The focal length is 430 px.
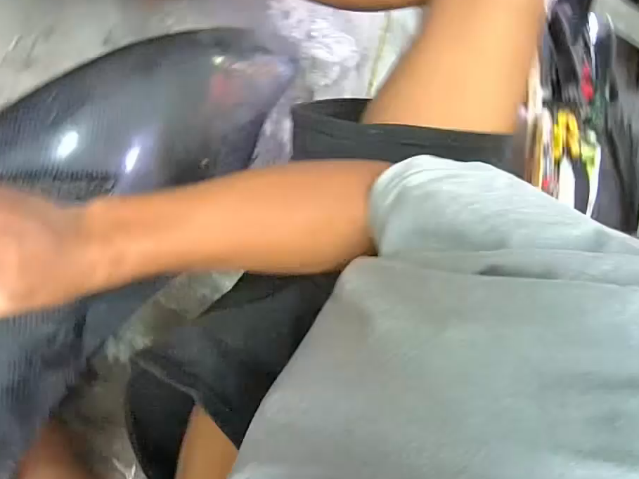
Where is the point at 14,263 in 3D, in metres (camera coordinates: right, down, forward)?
(-0.163, 0.017, 0.193)

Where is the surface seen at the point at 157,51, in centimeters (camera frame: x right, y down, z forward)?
(-16.6, -19.9, 40.2)

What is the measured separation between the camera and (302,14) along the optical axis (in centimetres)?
73.2

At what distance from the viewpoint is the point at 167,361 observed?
1.297 feet

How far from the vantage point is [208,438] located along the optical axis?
0.338 meters

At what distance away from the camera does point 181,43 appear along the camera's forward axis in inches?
16.96

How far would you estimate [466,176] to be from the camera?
0.262 meters

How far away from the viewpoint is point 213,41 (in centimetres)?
47.4

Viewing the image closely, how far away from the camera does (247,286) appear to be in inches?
18.04

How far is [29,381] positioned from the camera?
254 millimetres

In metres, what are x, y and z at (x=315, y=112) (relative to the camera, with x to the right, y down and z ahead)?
(-0.002, -0.145, 0.480)

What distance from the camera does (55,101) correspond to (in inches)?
11.60
